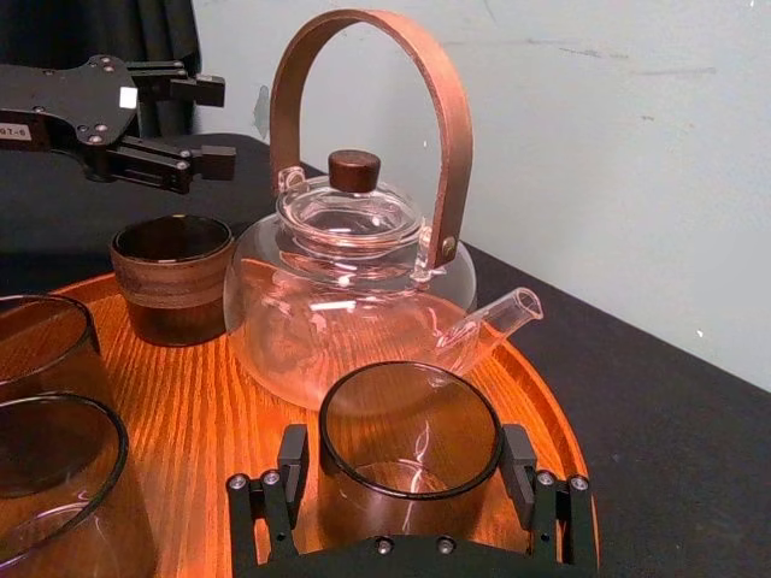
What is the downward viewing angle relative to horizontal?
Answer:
around 30 deg
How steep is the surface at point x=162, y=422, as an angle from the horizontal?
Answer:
around 1 deg
